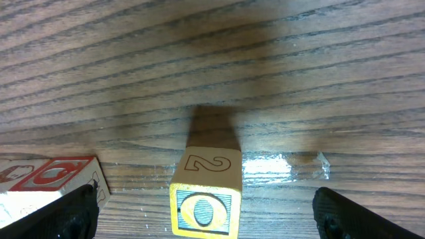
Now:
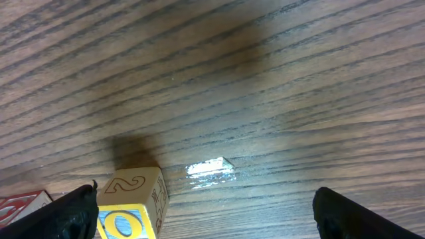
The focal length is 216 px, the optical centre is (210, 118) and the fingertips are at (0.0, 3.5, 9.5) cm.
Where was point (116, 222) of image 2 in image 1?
[196, 207]
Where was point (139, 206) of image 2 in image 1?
[233, 192]
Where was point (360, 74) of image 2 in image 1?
out of view
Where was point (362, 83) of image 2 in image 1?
out of view
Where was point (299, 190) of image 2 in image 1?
[397, 205]
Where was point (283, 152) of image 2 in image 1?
[396, 156]
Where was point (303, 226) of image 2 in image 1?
out of view
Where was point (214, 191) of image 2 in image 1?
[294, 189]
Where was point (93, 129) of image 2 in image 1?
[176, 92]
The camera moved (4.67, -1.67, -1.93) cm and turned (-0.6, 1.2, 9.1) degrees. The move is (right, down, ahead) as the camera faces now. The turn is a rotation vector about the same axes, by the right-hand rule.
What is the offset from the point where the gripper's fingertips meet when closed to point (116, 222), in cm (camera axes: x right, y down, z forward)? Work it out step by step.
In image 1: (196, 207)
Lens distortion: small
Corrected for the turn = (196, 207) rotated by (0.6, -1.2, -9.1) degrees = (206, 206)
Parallax in x = 206 - 116 = 90 px
Pixels from centre = 206 - 210 = -4 px
Depth = (focal length * move right - pixels from centre * move ahead) / parallax = (216 * 4.67 - (-4) * (-1.93)) / 90 = (1008.72 - 7.72) / 90 = 1001 / 90 = 11.1 cm
Right of the camera = (x - centre x) * depth / focal length = (116 - 210) * 11.1 / 216 = -4.8 cm
Down from the camera = (y - centre y) * depth / focal length = (222 - 118) * 11.1 / 216 = 5.3 cm
From the fingertips = (right, down, depth) - fingertips = (-4.8, 5.3, 11.1) - (0.0, 3.5, 9.5) = (-4.8, 1.8, 1.6) cm
Between the fingers? no
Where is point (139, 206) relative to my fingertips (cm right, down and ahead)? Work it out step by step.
In image 1: (233, 192)
Lens distortion: small
Corrected for the turn = (233, 192) rotated by (0.6, -1.2, -9.1) degrees = (240, 185)
Parallax in x = 240 - 139 = 101 px
Pixels from centre = 240 - 210 = 30 px
Depth = (focal length * move right - pixels from centre * move ahead) / parallax = (216 * 4.67 - 30 * (-1.93)) / 101 = (1008.72 - (-57.9)) / 101 = 1066.62 / 101 = 10.6 cm
Right of the camera = (x - centre x) * depth / focal length = (139 - 210) * 10.6 / 216 = -3.5 cm
Down from the camera = (y - centre y) * depth / focal length = (206 - 118) * 10.6 / 216 = 4.3 cm
From the fingertips = (right, down, depth) - fingertips = (-3.5, 4.3, 10.6) - (0.0, 3.5, 9.5) = (-3.5, 0.8, 1.1) cm
Between the fingers? maybe
